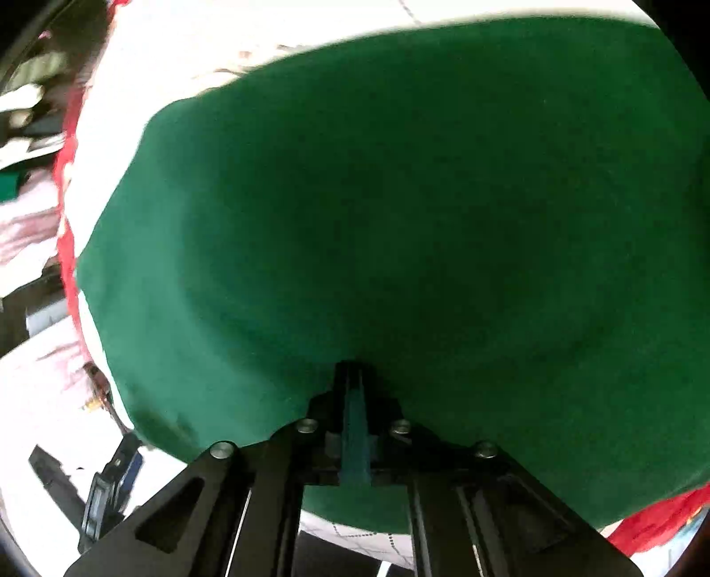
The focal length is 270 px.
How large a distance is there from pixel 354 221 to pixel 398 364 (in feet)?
0.21

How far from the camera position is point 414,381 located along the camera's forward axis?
118mm

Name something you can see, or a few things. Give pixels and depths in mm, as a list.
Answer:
- green garment (399,199): 105 mm

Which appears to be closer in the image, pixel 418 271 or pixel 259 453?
pixel 259 453

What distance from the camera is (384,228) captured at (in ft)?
0.35

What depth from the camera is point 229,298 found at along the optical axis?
12.5cm

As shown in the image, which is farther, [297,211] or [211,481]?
[297,211]

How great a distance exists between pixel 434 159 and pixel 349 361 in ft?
0.32

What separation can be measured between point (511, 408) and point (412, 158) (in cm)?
12.8

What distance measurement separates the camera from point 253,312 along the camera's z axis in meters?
0.12

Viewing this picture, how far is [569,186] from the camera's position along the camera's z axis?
0.284 ft

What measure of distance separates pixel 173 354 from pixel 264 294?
0.09 metres

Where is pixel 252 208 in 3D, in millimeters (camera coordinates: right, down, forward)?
(-47, -45, 114)

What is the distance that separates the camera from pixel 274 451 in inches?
2.67

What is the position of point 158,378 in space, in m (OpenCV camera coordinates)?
(-0.142, 0.054, 0.156)

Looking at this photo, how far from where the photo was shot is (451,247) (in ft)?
0.34

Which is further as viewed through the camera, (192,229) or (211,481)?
(192,229)

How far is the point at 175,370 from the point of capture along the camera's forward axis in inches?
5.83
